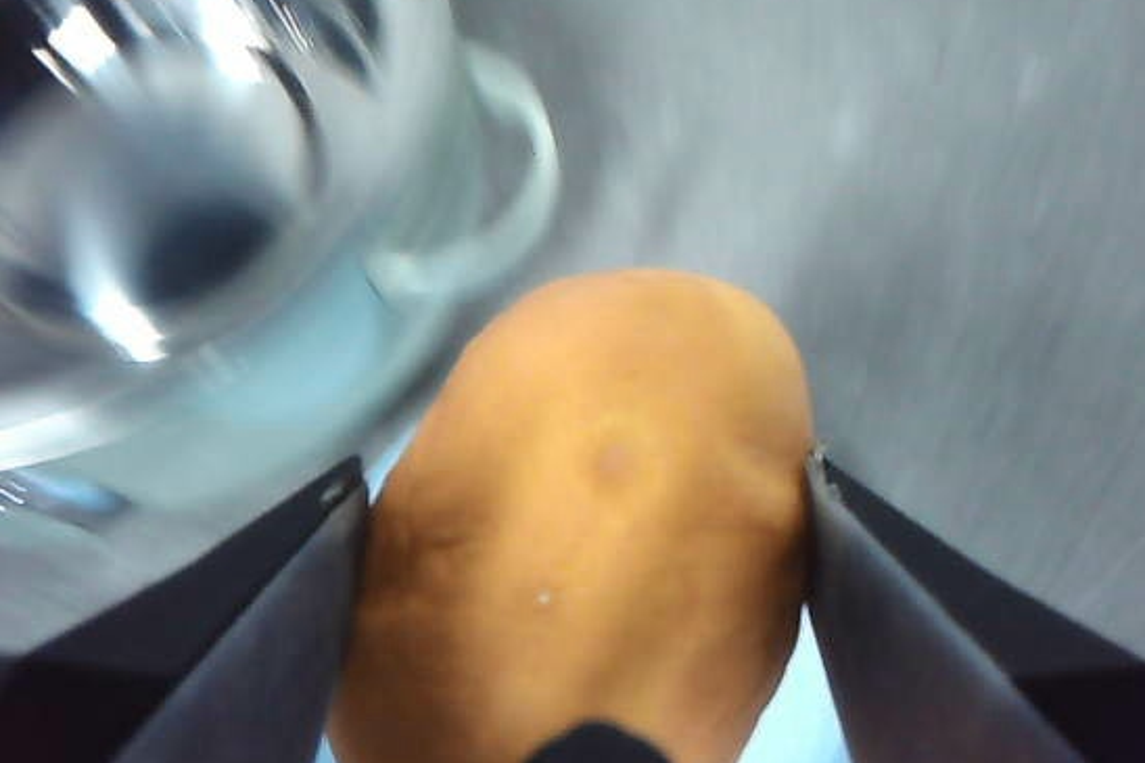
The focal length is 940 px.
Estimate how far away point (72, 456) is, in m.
0.230
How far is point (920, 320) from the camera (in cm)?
38.0
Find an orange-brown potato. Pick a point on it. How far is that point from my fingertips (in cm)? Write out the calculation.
Where the fingertips would meet: pixel (582, 482), depth: about 13.4 cm
Orange-brown potato: pixel (588, 544), depth: about 10.3 cm
Ahead = object depth - fingertip depth = 10.3 - 13.4 = -3.1 cm
Right of the fingertips: about 0.1 cm
Down from the fingertips: about 0.1 cm
Straight-line distance = sqrt(ahead^2 + right^2 + down^2) = sqrt((-3.1)^2 + 0.1^2 + 0.1^2) = 3.1 cm
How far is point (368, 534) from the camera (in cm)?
12.5
